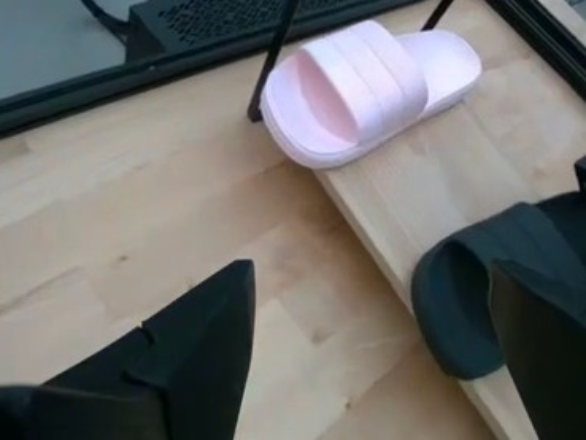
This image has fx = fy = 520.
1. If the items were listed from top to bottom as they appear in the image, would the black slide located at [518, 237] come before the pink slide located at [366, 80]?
No
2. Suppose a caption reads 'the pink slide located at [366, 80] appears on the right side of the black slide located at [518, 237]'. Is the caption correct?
No
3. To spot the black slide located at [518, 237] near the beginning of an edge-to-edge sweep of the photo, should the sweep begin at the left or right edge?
Right
